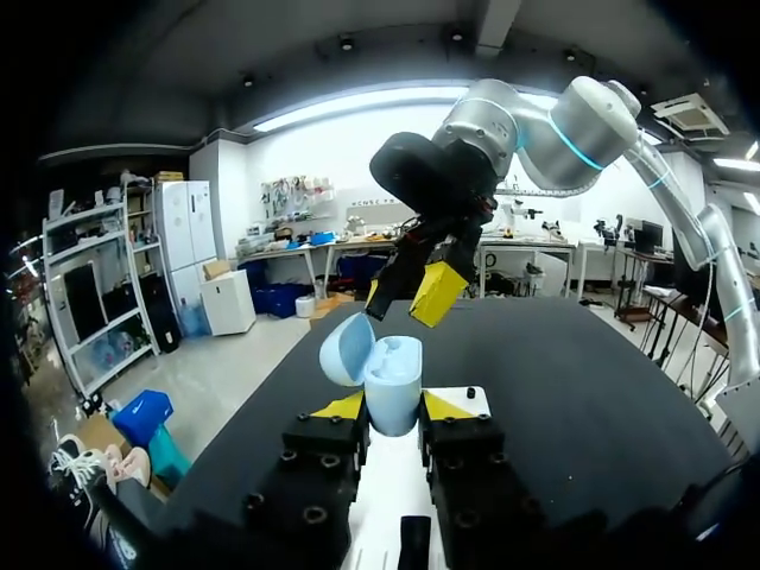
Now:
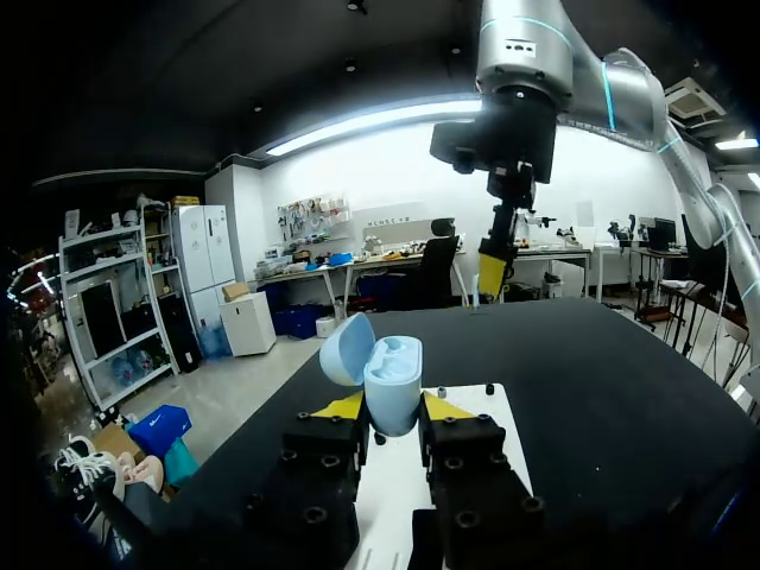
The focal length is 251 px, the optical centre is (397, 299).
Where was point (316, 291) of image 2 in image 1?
[296, 269]
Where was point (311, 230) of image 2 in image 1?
[294, 208]
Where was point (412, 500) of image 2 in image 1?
[401, 499]
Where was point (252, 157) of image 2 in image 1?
[239, 132]
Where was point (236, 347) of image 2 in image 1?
[216, 326]
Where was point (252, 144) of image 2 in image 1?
[240, 119]
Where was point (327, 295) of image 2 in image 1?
[307, 274]
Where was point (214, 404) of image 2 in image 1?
[194, 385]
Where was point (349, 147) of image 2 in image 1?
[338, 126]
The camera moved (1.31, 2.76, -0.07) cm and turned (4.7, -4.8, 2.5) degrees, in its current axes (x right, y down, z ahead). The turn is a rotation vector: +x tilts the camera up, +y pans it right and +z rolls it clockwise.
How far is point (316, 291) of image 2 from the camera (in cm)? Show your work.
Same point in image 1: (296, 269)
Lens distortion: small
Without the rotation = (296, 269) rotated by (-4.7, 4.8, -2.5) degrees = (319, 294)
Disparity in x = 319 − 316 = 3 px, too small to triangulate
Depth ≈ 328.3 cm
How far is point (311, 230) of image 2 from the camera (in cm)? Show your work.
Same point in image 1: (294, 208)
Lens distortion: too large to triangulate
Depth ≈ 325.5 cm
